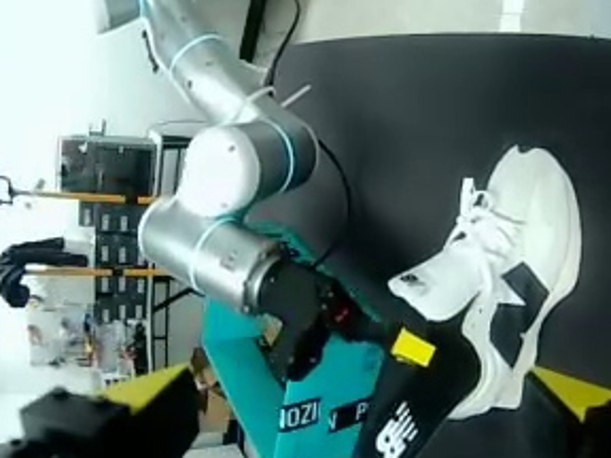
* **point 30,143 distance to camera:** 9 feet.
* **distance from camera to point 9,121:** 8 feet.
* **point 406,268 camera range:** 2 feet.
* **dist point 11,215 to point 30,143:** 2 feet.
